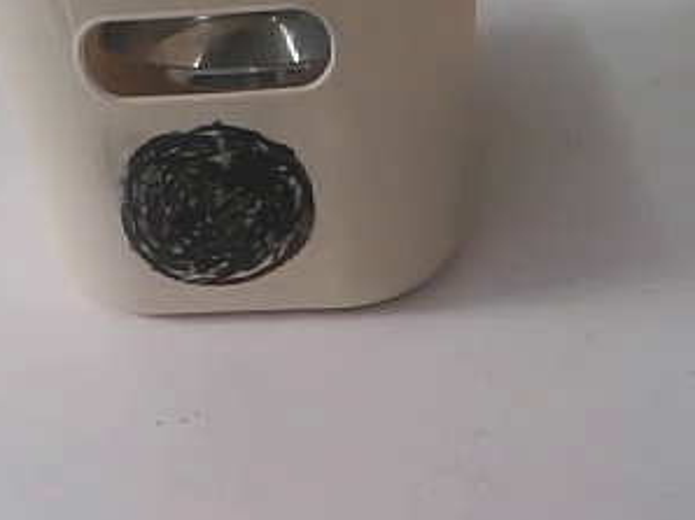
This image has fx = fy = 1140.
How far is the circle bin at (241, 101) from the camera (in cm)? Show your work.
True size: about 15.3 cm
Edge pixels: (15, 109), (467, 109)
Size in pixels = 467 - 15 = 452 px
Distance = focal length * true size / size in pixels = 1140 * 15.3 / 452 = 38.6 cm
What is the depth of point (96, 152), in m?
0.382
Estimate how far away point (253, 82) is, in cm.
36.9
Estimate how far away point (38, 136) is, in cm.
38.7
